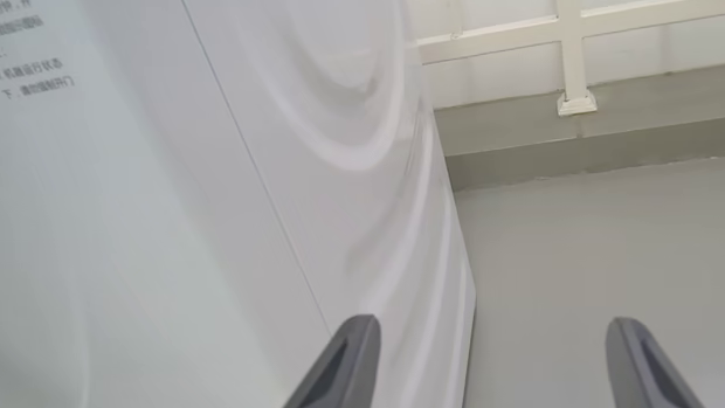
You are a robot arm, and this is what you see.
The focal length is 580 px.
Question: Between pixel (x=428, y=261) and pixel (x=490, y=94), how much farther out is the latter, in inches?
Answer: By about 26.1 inches.

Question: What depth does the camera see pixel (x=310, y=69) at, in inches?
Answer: 14.6 inches, roughly.

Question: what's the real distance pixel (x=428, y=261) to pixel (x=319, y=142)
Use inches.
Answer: The distance is about 9.7 inches.

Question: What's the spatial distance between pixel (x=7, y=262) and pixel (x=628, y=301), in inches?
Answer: About 26.1 inches.

